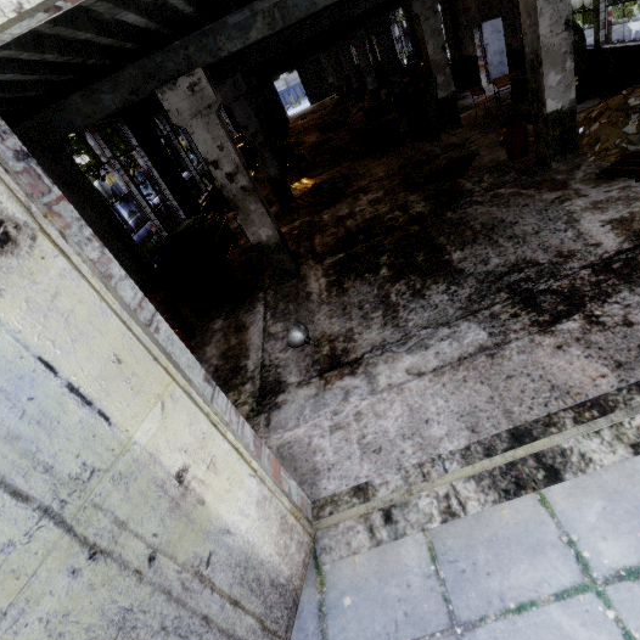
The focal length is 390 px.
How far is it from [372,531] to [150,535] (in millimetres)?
2023

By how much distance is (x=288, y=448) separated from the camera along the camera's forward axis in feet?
15.0

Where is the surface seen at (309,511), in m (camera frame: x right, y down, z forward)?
(-0.09, 1.84, 3.74)

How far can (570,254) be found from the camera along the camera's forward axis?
5.15 meters

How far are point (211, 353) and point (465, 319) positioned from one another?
4514 mm

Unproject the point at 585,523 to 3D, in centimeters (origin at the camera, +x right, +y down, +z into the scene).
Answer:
(201, 154, 280)

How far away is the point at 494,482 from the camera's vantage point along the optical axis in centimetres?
328

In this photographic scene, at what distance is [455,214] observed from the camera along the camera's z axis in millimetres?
7575

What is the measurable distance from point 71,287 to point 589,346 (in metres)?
4.47

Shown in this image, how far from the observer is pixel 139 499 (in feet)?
6.98

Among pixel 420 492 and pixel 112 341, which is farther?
pixel 420 492

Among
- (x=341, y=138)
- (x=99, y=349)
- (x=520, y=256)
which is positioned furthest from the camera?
(x=341, y=138)

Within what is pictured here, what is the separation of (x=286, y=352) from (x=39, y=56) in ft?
15.1

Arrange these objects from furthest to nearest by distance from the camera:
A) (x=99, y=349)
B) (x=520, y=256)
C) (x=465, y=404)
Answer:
(x=520, y=256) → (x=465, y=404) → (x=99, y=349)

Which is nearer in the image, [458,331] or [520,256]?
[458,331]

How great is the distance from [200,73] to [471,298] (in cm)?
547

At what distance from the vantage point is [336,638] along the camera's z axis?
296 cm

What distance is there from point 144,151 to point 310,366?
9.60m

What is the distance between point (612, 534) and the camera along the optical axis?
2.68 m

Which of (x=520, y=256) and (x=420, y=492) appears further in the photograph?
(x=520, y=256)

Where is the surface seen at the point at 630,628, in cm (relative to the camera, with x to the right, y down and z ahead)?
(194, 192, 228)

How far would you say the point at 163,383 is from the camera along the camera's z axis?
240cm

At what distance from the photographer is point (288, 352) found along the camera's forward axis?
618cm
